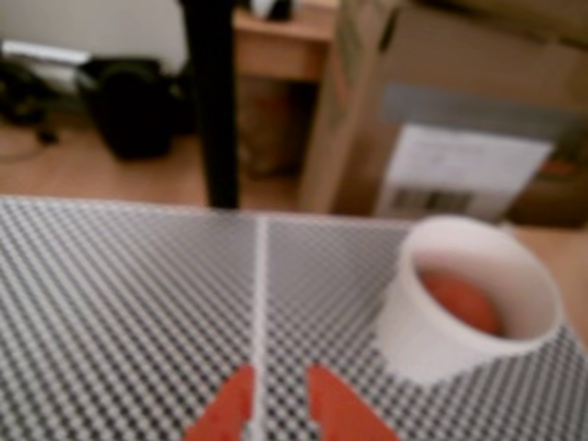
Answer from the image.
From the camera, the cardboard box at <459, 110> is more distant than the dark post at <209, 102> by 0.159 m.
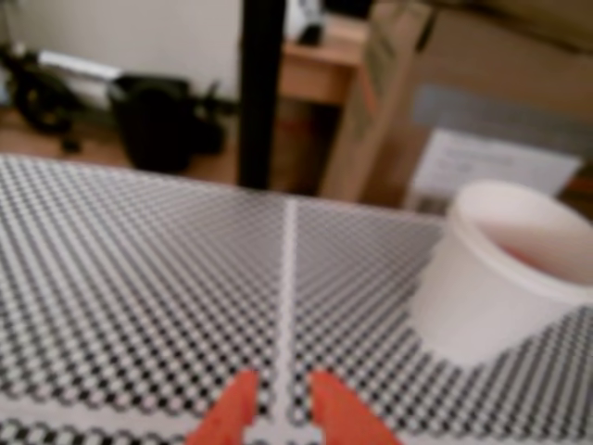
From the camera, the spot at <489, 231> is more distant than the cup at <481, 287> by 0.041 m.
